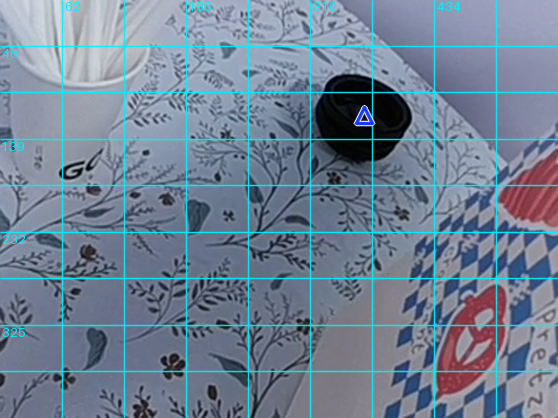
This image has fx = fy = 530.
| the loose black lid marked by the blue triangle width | 8.8 centimetres. |
